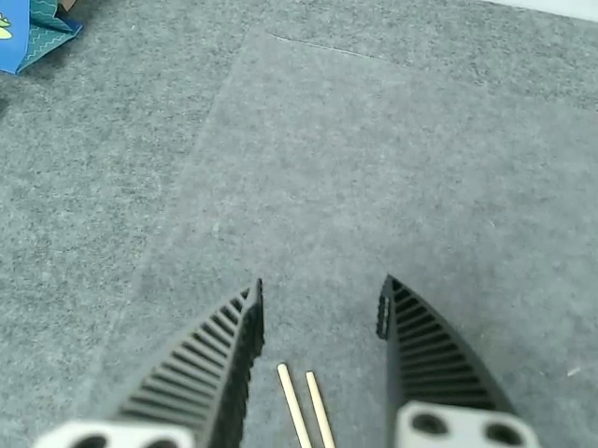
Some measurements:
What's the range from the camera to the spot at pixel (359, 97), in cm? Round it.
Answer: That's 35 centimetres.
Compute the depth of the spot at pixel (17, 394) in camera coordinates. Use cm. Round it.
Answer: I'd estimate 26 centimetres.
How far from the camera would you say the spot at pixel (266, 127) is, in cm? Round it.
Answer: Estimated at 34 centimetres.
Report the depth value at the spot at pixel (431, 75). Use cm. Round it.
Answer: Roughly 36 centimetres from the viewpoint.
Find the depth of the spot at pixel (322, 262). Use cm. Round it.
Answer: Maybe 30 centimetres.
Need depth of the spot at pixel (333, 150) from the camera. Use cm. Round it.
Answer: About 33 centimetres from the camera.
